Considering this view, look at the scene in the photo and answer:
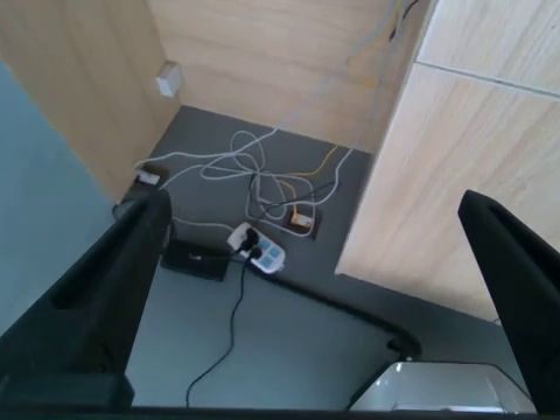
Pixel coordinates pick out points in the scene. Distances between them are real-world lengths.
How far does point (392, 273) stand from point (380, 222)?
22.3 cm

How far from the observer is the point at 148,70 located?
1.098 metres

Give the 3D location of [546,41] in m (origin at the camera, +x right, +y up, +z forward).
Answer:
(0.257, 0.162, 0.364)

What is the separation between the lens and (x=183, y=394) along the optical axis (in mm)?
910

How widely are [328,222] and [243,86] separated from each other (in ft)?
1.544

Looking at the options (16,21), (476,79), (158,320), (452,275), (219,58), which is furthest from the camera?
(219,58)

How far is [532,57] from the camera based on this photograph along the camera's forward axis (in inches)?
15.02

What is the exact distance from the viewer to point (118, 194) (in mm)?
1117

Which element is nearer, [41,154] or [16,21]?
[16,21]

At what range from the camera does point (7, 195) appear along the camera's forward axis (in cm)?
128.1

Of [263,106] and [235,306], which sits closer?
[235,306]

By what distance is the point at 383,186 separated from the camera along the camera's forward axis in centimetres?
63.6

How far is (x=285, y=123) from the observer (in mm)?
1212

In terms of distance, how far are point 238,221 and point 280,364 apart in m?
0.402

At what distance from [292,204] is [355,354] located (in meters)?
0.439

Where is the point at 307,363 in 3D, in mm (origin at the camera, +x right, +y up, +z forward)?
(70, -380, 949)

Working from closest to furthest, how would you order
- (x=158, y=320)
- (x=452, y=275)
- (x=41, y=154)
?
(x=452, y=275) < (x=158, y=320) < (x=41, y=154)

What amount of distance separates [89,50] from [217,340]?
2.442 feet

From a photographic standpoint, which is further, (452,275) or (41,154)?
(41,154)

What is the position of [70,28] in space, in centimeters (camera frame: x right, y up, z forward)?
(-43.7, 37.9, 82.1)

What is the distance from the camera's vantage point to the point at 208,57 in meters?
1.102

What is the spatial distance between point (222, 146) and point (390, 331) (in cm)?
73.2

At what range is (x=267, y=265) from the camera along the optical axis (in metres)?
1.048
